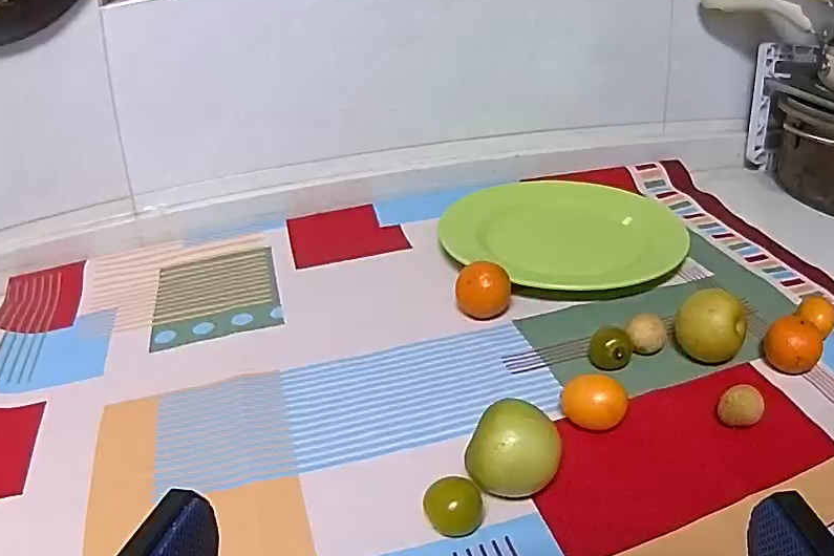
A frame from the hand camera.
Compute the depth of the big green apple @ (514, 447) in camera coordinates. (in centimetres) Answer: 30.3
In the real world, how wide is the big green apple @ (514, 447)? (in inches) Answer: 1.8
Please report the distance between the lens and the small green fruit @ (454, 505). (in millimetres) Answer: 294
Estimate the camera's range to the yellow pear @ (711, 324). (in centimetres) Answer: 39.8
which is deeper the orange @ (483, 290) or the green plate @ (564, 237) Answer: green plate
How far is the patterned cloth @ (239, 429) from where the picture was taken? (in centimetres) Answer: 36.8
